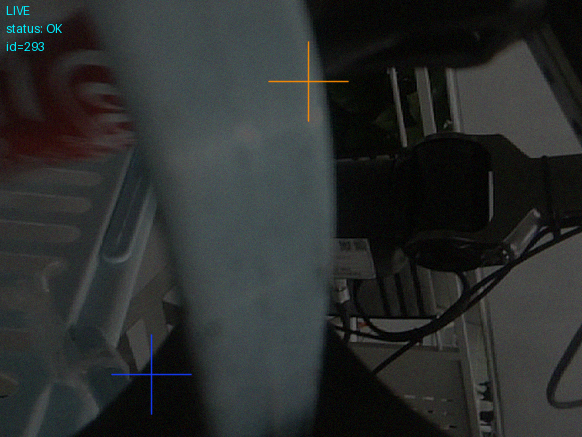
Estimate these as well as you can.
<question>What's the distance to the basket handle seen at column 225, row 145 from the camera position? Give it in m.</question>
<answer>About 0.060 metres.</answer>
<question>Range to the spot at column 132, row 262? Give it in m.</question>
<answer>It's 0.258 metres away.</answer>
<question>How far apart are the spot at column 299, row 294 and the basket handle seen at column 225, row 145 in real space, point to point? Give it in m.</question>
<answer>About 0.021 metres, straight-line.</answer>
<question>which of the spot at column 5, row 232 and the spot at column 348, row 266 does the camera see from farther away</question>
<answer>It would be the spot at column 348, row 266.</answer>
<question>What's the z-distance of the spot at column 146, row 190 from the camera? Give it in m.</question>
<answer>Depth: 0.276 metres.</answer>
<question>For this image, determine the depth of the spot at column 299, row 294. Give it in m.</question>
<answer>Around 0.072 metres.</answer>
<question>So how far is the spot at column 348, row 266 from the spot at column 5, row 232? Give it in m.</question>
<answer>Looks like 0.285 metres.</answer>
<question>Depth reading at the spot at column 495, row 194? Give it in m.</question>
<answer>I'd estimate 0.428 metres.</answer>
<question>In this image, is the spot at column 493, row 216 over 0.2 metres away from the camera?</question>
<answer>yep</answer>
